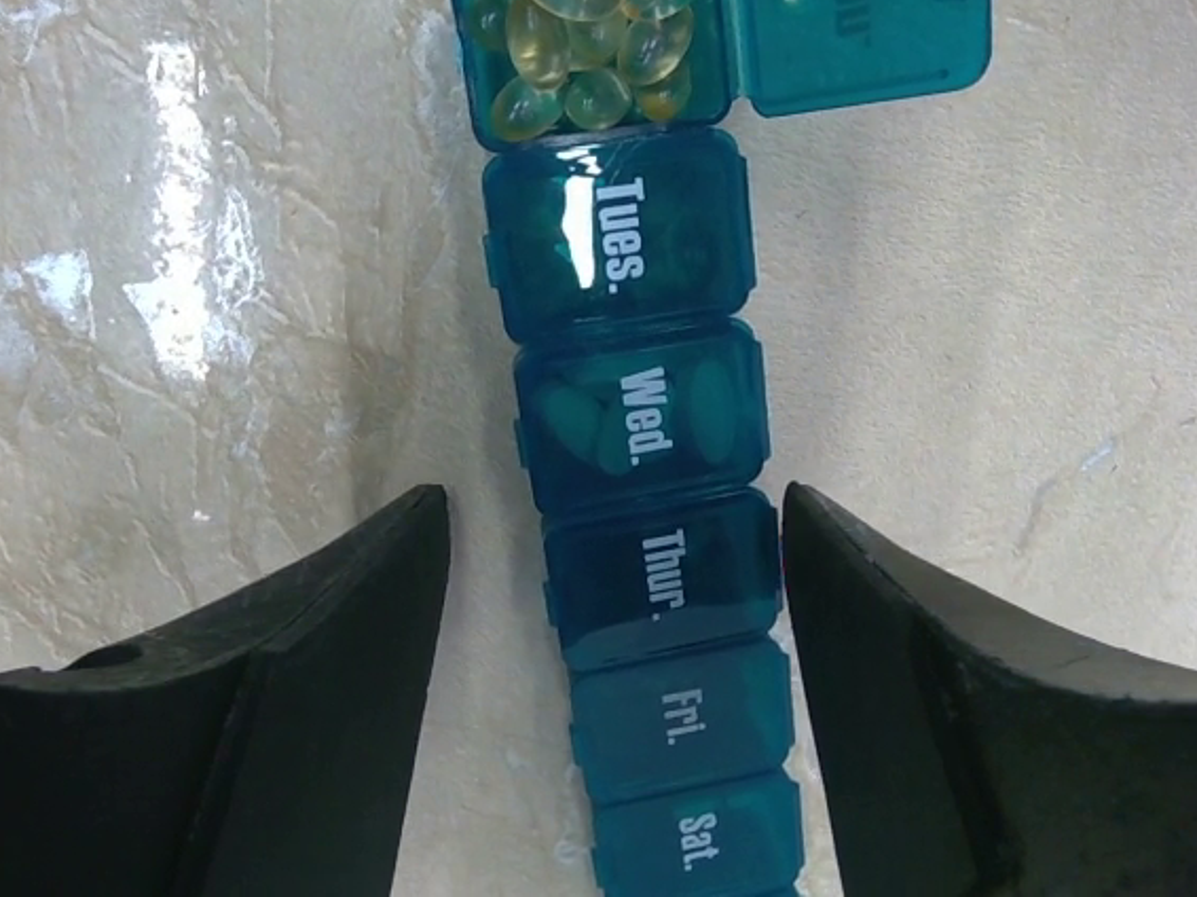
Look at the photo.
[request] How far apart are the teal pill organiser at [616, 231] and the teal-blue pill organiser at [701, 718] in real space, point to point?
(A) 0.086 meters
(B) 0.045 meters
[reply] (A) 0.086 meters
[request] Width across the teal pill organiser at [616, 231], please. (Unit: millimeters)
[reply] 26 millimeters
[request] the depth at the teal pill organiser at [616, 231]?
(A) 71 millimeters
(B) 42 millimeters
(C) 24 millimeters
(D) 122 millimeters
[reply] (D) 122 millimeters
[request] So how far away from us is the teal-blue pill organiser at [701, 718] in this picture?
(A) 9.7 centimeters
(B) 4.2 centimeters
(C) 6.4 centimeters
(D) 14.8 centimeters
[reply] (D) 14.8 centimeters
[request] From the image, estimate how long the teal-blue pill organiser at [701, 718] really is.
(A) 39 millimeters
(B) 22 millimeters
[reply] (A) 39 millimeters
